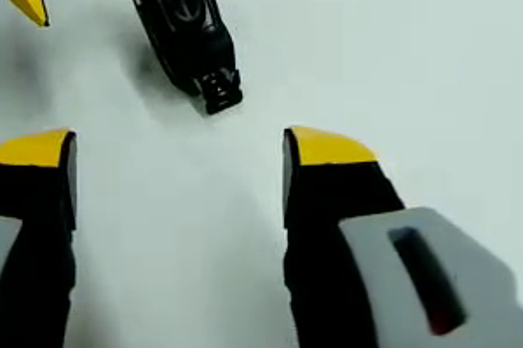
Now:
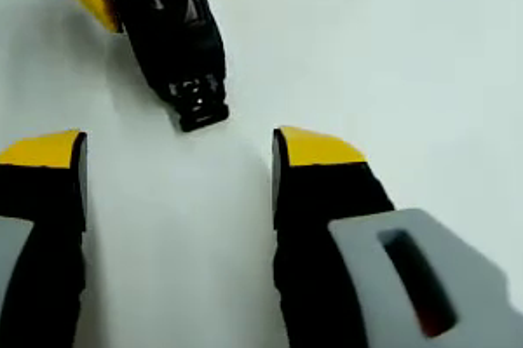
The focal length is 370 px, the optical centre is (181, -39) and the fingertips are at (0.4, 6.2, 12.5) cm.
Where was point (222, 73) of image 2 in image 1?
[233, 66]
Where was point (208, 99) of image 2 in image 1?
[225, 87]
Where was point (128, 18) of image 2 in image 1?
[157, 28]
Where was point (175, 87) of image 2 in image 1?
[197, 81]
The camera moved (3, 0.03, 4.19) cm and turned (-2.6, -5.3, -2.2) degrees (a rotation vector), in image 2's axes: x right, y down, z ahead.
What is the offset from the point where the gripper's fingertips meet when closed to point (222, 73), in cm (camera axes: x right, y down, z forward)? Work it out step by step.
In image 1: (233, 66)
Lens distortion: small
Corrected for the turn = (233, 66) rotated by (2.6, 5.3, 2.2) degrees = (264, 52)
Shift in x = 264 - 222 = 42 px
Pixels from centre = 264 - 181 = 83 px
Depth = (focal length * move right - pixels from centre * move ahead) / shift = (370 * 3 - 83 * 4.19) / 42 = (1110 - 347.77) / 42 = 762.23 / 42 = 18.1 cm
Right of the camera: about 2.1 cm
Down from the camera: about 5.7 cm
Offset = (right, down, depth) - fingertips = (2.1, 5.7, 18.1) - (0.4, 6.2, 12.5) = (1.7, -0.5, 5.6) cm
Between the fingers? no
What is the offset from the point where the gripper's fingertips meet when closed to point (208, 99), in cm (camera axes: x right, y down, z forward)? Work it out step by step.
In image 1: (225, 87)
Lens distortion: small
Corrected for the turn = (225, 87) rotated by (2.6, 5.3, 2.2) degrees = (255, 72)
Shift in x = 255 - 208 = 47 px
Pixels from centre = 255 - 181 = 74 px
Depth = (focal length * move right - pixels from centre * move ahead) / shift = (370 * 3 - 74 * 4.19) / 47 = (1110 - 310.06) / 47 = 799.94 / 47 = 17.0 cm
Right of the camera: about 1.3 cm
Down from the camera: about 6.7 cm
Offset = (right, down, depth) - fingertips = (1.3, 6.7, 17.0) - (0.4, 6.2, 12.5) = (0.9, 0.5, 4.5) cm
Between the fingers? no
